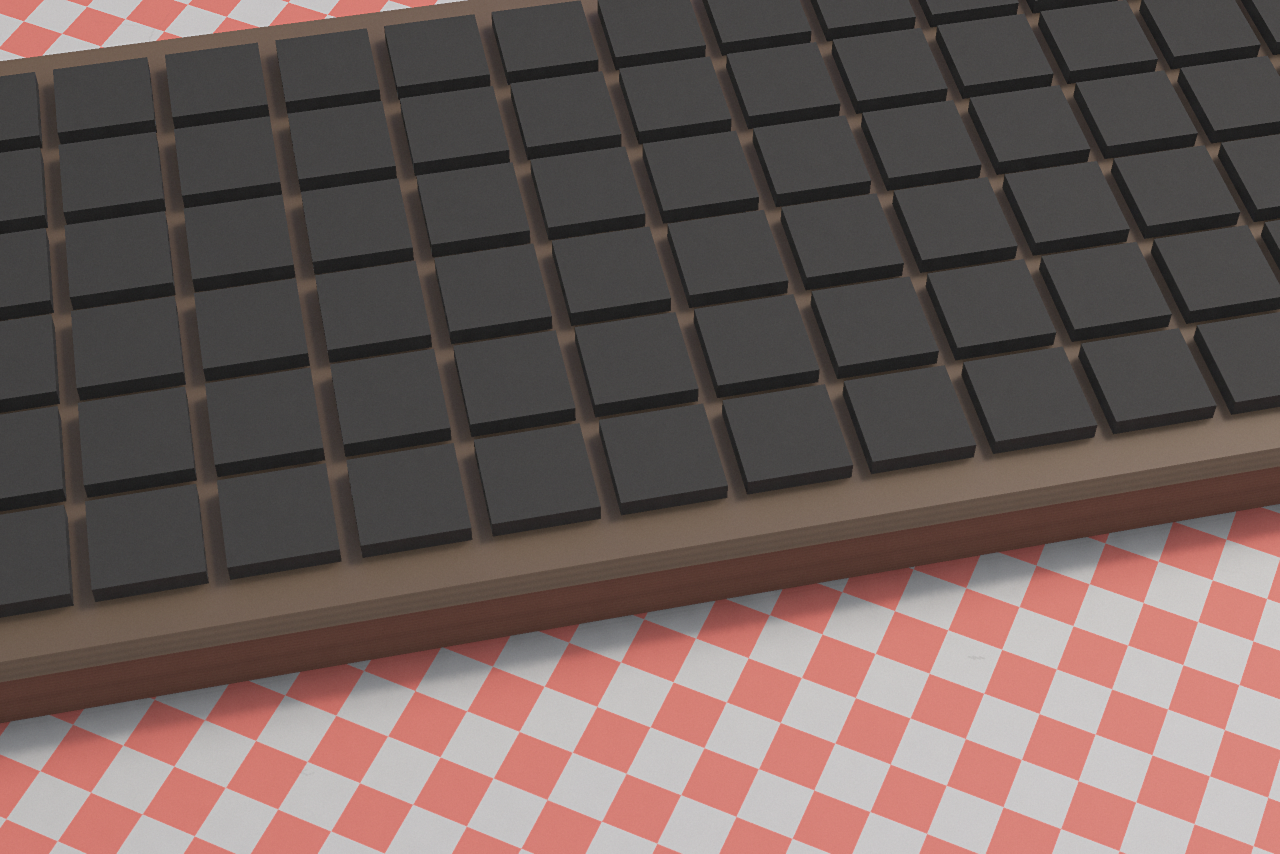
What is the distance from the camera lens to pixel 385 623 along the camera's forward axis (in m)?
0.320

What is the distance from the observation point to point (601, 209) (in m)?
0.364

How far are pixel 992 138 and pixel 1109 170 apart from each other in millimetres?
20

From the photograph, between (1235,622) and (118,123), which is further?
(118,123)

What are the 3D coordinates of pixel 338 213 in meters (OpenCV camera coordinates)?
(-0.049, -0.035, 0.363)

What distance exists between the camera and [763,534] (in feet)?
1.072

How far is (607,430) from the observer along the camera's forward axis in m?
0.335

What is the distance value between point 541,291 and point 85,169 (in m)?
0.080

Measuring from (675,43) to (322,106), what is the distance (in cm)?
6.2

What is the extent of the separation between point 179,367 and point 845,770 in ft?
0.384

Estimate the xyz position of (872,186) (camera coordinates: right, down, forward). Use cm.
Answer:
(3.9, -4.0, 37.3)

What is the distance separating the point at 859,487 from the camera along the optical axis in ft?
1.091

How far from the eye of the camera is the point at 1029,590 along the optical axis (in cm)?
33.8

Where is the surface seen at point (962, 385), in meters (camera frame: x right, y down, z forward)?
(0.050, -0.006, 0.345)

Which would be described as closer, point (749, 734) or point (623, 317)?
point (749, 734)

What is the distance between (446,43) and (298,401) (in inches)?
3.27

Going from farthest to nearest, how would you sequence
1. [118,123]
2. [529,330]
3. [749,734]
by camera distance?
[118,123] > [529,330] > [749,734]

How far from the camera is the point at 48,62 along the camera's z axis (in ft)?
1.279

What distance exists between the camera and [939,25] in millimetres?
394

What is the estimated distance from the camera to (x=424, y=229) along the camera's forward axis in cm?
36.5

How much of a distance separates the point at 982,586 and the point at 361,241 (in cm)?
11.2

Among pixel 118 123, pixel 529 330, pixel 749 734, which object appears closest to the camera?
pixel 749 734
